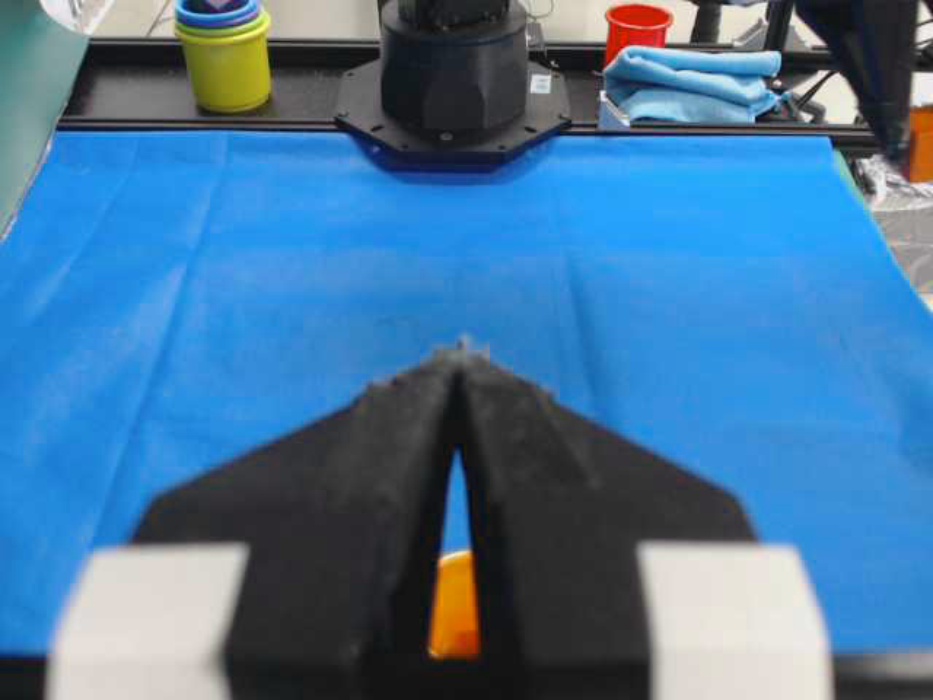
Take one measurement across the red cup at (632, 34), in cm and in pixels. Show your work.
True span ≈ 6.1 cm
Edge pixels: (607, 34), (666, 34)
Apparent span = 666 - 607 = 59 px
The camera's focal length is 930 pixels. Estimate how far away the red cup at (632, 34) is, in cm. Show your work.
Distance from the camera = focal length * true span / apparent span = 930 * 6.1 / 59 = 96.2 cm
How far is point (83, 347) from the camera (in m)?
0.60
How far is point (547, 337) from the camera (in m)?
0.62
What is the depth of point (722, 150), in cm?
83.4
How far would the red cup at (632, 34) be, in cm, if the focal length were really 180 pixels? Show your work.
Distance from the camera = focal length * true span / apparent span = 180 * 6.1 / 59 = 18.6 cm
